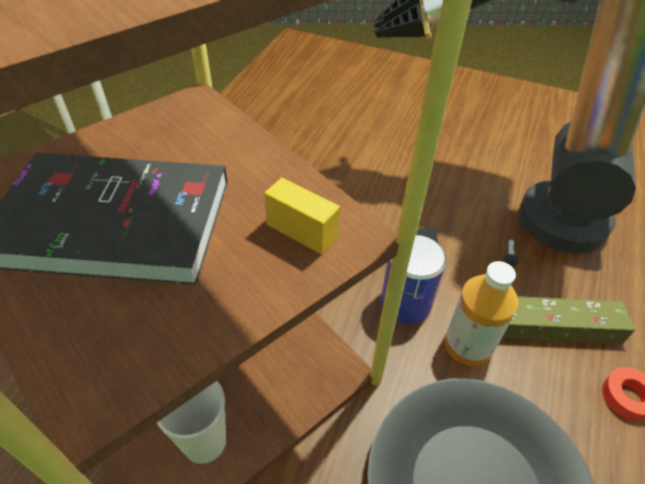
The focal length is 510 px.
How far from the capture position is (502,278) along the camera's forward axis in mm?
574

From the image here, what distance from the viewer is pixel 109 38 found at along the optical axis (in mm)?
182

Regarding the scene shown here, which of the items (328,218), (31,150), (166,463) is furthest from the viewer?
(166,463)

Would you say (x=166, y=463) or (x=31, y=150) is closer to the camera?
(x=31, y=150)

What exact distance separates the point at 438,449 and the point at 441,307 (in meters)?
0.207

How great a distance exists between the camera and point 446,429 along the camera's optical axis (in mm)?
615

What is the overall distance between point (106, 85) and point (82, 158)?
79.40 inches

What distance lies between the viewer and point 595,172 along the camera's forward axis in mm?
707

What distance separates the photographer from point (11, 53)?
170 mm

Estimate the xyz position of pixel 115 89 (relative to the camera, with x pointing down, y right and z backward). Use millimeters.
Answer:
(-671, -911, -2249)

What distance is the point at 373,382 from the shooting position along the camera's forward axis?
65.1cm

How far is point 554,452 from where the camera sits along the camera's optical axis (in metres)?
0.588

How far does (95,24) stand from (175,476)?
51.0 centimetres

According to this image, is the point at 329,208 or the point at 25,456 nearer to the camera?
the point at 25,456

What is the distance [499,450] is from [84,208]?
520mm

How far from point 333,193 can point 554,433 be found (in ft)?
1.274

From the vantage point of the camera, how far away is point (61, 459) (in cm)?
30.4

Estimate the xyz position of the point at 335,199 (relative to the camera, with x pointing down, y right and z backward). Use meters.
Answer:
(-0.041, 0.012, -0.494)

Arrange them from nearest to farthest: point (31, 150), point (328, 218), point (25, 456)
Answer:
point (25, 456)
point (328, 218)
point (31, 150)

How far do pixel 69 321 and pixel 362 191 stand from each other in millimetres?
588

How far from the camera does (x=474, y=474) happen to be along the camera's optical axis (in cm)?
58.0

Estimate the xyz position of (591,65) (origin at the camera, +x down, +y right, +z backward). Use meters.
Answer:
(-0.223, 0.339, -0.646)

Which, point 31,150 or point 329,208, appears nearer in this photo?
point 329,208
